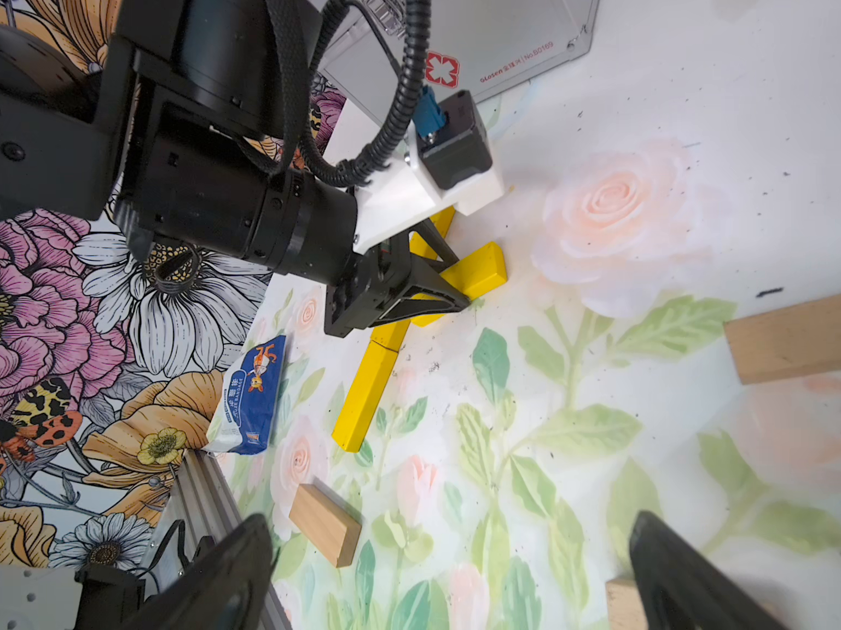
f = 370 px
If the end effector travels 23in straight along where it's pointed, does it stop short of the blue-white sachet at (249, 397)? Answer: Nope
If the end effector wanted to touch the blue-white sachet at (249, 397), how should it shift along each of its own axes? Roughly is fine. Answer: Left by 0.25m, then down by 0.20m, then forward by 0.30m
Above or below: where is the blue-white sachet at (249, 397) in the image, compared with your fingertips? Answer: Above
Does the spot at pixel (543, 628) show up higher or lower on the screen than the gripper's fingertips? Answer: Lower
